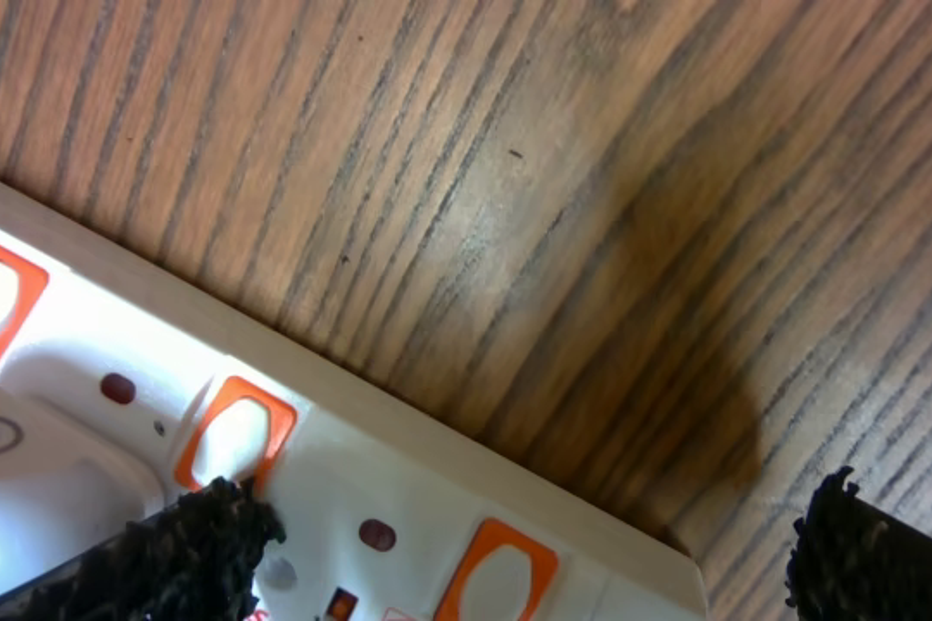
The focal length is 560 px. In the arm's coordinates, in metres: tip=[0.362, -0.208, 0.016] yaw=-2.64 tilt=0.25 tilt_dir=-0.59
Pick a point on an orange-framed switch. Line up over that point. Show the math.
Orange-framed switch: pixel (25, 276)
Where the gripper would land: (548, 449)
Gap right in the picture ~ -0.099 m
Gap up in the picture ~ 0.037 m
Picture right, in the arm's axes = (cos(yaw), sin(yaw)) = (cos(-2.64), sin(-2.64)) = (-0.877, -0.481)
Picture up, in the arm's axes = (-sin(yaw), cos(yaw)) = (0.481, -0.877)
Move = gap right * picture right + gap up * picture up = -0.099 * (-0.877, -0.481) + 0.037 * (0.481, -0.877) = (0.105, 0.015) m
Target = tip + move = (0.362, -0.208) + (0.105, 0.015) = (0.467, -0.193) m
Length of the move = sqrt(0.105**2 + 0.015**2) = 0.106 m
Lined up before the move (within 0.02 m)? 0.106 >= 0.02, so no
